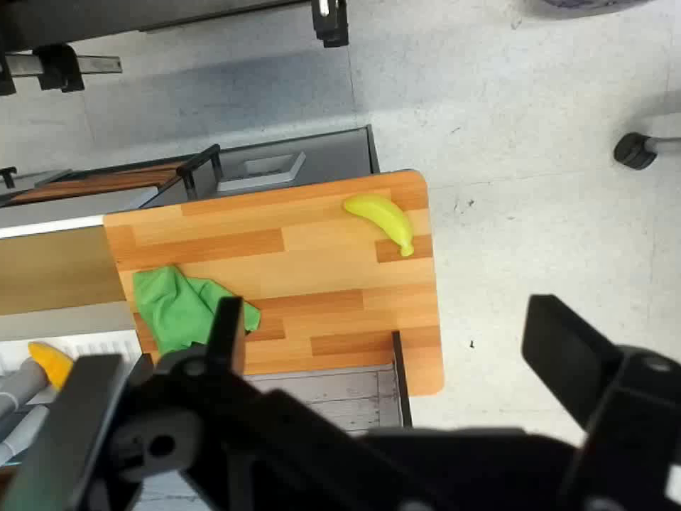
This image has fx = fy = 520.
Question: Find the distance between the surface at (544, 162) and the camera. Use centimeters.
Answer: 109.5 cm

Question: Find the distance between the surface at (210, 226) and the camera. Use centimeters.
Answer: 61.1 cm

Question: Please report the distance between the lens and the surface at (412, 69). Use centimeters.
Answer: 104.6 cm

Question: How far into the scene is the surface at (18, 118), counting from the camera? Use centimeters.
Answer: 113.2 cm

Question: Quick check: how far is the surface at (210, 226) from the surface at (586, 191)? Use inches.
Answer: 32.8 in

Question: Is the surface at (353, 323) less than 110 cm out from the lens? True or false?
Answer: True

